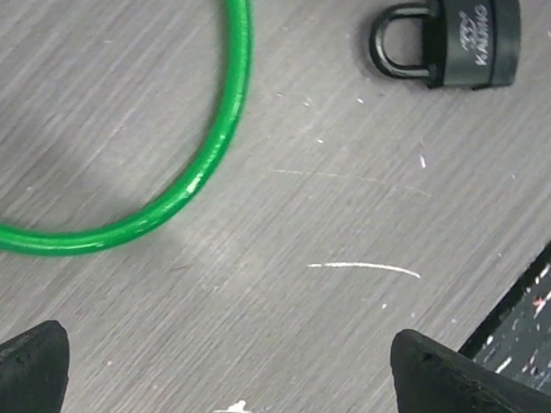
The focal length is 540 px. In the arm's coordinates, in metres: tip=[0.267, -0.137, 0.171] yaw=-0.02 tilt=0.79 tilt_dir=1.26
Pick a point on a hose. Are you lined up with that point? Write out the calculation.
Hose: at (23, 240)
Where the gripper would land if lowered straight down: (152, 270)
Offset right in the image ≈ -0.065 m
Offset up in the image ≈ 0.019 m
Image right, in the arm's axes = (cos(yaw), sin(yaw)) = (cos(-0.02), sin(-0.02)) = (1.000, -0.020)
Image up, in the arm's axes = (-sin(yaw), cos(yaw)) = (0.020, 1.000)
Move = offset right × image right + offset up × image up = -0.065 × (1.000, -0.020) + 0.019 × (0.020, 1.000) = (-0.065, 0.020) m
Goal = tip + move = (0.267, -0.137) + (-0.065, 0.020) = (0.202, -0.117) m
Length of the move = √((-0.065)² + 0.020²) = 0.068 m
Lined up (within 0.02 m)? 0.068 ≥ 0.02, so no
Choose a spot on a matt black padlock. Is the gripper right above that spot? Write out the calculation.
Matt black padlock: at (468, 18)
Where the gripper would land if lowered straight down: (152, 270)
Offset right in the image ≈ 0.175 m
Offset up in the image ≈ 0.140 m
Image right, in the arm's axes = (cos(yaw), sin(yaw)) = (cos(-0.02), sin(-0.02)) = (1.000, -0.020)
Image up, in the arm's axes = (-sin(yaw), cos(yaw)) = (0.020, 1.000)
Move = offset right × image right + offset up × image up = 0.175 × (1.000, -0.020) + 0.140 × (0.020, 1.000) = (0.178, 0.137) m
Goal = tip + move = (0.267, -0.137) + (0.178, 0.137) = (0.445, 0.000) m
Length of the move = √(0.178² + 0.137²) = 0.225 m
Lined up (within 0.02 m)? 0.225 ≥ 0.02, so no
